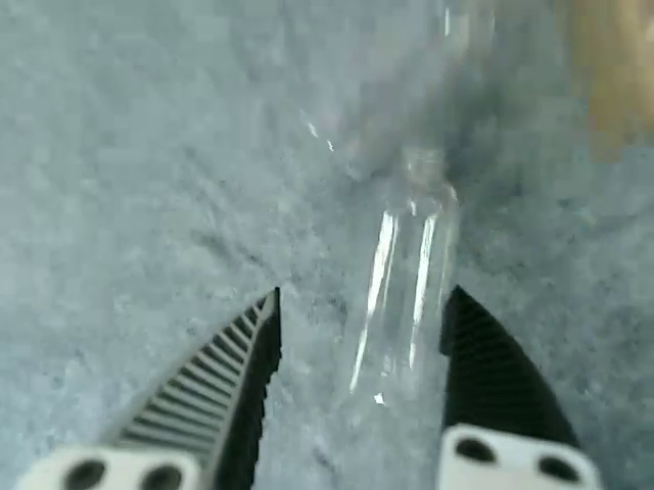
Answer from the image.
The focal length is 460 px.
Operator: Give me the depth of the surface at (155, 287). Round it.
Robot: The depth is 24 centimeters.
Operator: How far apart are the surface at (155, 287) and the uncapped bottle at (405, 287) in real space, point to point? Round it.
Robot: Straight line: 13 centimeters.
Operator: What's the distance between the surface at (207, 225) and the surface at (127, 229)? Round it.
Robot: approx 4 centimeters
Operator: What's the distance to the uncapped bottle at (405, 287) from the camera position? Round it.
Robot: Somewhere near 21 centimeters.
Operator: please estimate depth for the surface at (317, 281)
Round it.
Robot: Somewhere near 22 centimeters.
